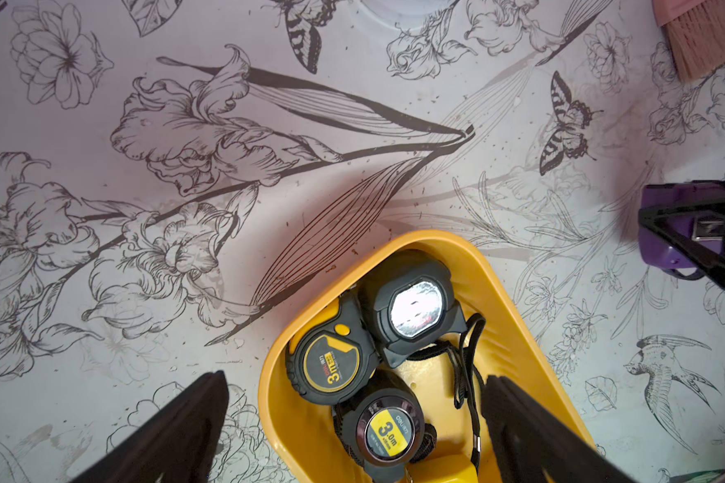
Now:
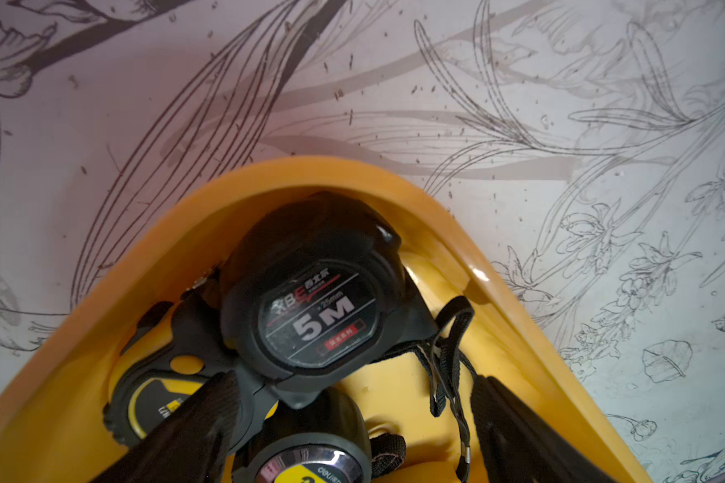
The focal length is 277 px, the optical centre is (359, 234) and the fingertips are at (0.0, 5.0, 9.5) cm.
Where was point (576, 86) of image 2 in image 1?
[527, 214]
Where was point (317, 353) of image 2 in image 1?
[410, 329]
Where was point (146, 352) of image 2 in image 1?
[322, 320]
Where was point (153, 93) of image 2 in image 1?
[331, 192]
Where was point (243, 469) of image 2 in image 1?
[351, 411]
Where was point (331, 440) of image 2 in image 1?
[406, 397]
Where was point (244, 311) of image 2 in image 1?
[386, 297]
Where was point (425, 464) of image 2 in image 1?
[448, 457]
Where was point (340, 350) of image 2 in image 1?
[421, 329]
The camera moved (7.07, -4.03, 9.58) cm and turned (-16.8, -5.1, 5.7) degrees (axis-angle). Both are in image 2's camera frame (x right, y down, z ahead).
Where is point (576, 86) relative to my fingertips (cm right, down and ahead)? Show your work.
In image 1: (527, 214)
Lens distortion: small, but non-square pixels can throw off triangulation
Depth ~ 12.8 cm
Right of the camera ~ 10.1 cm
Down from the camera ~ -6.4 cm
From the fingertips = (right, down, depth) - fingertips = (10.1, -6.4, 12.8) - (0.0, 5.0, 9.5) = (10.1, -11.4, 3.3) cm
If I closed now, would that point be between the fingertips? no
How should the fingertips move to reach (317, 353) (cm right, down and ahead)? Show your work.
In image 1: (410, 329)
Lens distortion: small
Without the rotation = (410, 329) rotated by (16.8, 5.1, -5.7) degrees = (438, 239)
Shift in x = 438 - 317 = 121 px
Pixels from centre = 438 - 359 = 79 px
Depth = (focal length * move right - pixels from centre * move ahead) / shift = (277 * 7.07 - 79 * 9.58) / 121 = (1958.39 - 756.82) / 121 = 1201.57 / 121 = 9.9 cm
Right of the camera ~ -1.5 cm
Down from the camera ~ 4.0 cm
From the fingertips = (right, down, depth) - fingertips = (-1.5, 4.0, 9.9) - (0.0, 5.0, 9.5) = (-1.5, -1.0, 0.4) cm
If I closed now, would that point be between the fingertips? maybe
